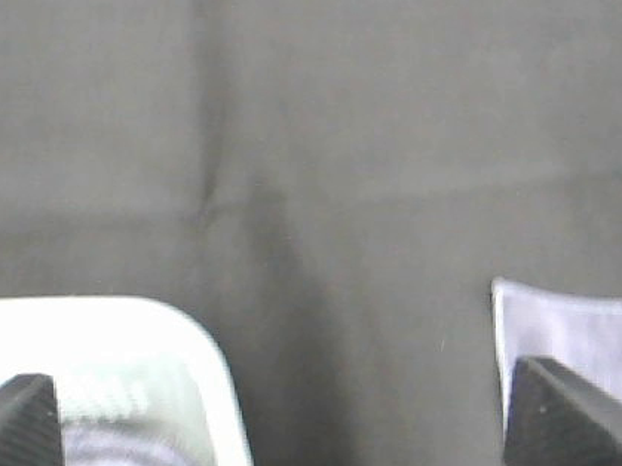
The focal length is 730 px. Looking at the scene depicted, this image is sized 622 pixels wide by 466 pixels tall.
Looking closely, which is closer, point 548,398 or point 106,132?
point 548,398

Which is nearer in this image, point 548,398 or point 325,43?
point 548,398

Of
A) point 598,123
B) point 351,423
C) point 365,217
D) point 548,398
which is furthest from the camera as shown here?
point 598,123

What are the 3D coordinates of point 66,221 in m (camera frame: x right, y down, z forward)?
(-0.167, -0.008, 0.492)

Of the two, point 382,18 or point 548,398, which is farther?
point 382,18

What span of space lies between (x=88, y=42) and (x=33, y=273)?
0.187 m

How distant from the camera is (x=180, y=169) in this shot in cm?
51.5

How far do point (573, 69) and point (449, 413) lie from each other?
0.291 meters

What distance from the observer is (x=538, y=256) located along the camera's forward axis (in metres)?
0.518

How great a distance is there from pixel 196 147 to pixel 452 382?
0.781ft

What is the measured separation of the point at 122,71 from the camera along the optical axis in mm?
542

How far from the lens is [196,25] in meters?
0.564

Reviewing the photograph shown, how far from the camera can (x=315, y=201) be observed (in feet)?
1.693

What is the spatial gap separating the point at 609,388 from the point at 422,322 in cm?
12.5

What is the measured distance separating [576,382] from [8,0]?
1.841ft

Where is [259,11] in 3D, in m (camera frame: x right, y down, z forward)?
(-0.041, -0.175, 0.575)

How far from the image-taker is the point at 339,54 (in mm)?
566

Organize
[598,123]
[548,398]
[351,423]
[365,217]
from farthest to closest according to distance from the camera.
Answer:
[598,123] → [365,217] → [351,423] → [548,398]

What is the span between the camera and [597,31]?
1.963 ft

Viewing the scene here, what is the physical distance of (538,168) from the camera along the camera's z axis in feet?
1.788

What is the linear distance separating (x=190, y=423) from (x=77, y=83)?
0.279 meters

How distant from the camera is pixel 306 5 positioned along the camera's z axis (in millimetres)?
581

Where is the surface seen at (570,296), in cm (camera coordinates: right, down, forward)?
(17.5, 4.3, 50.9)
